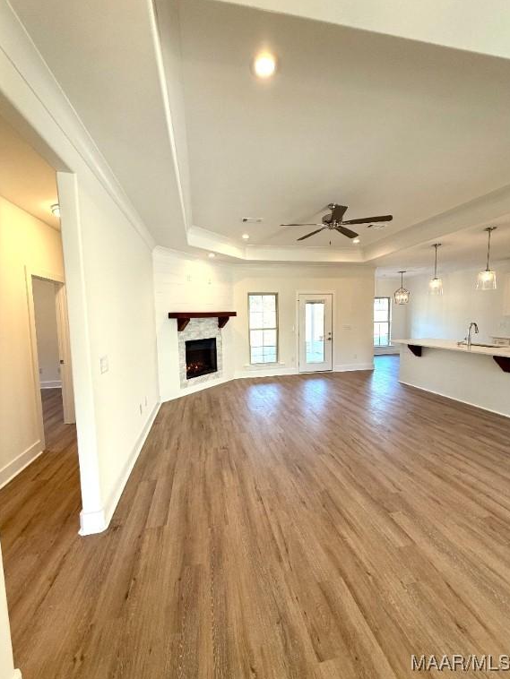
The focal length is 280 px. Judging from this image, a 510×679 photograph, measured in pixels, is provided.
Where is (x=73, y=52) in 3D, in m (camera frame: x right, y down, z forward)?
(-0.83, -1.31, 1.29)

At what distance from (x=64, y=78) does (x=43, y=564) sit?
8.98 ft

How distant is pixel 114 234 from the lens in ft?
8.75

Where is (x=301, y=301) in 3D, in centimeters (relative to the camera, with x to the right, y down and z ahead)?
(118, -96, 716)

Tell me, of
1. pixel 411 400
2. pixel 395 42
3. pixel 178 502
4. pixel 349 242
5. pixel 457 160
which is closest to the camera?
pixel 395 42

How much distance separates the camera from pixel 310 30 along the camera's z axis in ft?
4.73

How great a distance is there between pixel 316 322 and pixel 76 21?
6648mm

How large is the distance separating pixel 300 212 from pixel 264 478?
3543mm

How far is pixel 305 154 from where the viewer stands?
2.65 m

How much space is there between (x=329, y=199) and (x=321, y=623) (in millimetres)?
3990

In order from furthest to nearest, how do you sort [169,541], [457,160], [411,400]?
[411,400] > [457,160] > [169,541]

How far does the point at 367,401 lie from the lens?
192 inches

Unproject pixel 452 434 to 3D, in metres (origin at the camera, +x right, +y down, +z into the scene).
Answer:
(2.42, 1.17, 3.48)

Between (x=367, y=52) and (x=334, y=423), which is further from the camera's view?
(x=334, y=423)

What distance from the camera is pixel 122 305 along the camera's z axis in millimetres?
2867

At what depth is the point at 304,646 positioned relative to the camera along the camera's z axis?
1.29 meters

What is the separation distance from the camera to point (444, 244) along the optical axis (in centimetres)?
502

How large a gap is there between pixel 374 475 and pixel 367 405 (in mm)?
2176

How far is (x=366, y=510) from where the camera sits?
7.13 feet

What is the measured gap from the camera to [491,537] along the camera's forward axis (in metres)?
1.88

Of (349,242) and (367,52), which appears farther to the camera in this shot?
(349,242)

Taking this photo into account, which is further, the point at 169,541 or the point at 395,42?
the point at 169,541

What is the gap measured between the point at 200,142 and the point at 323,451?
3220mm
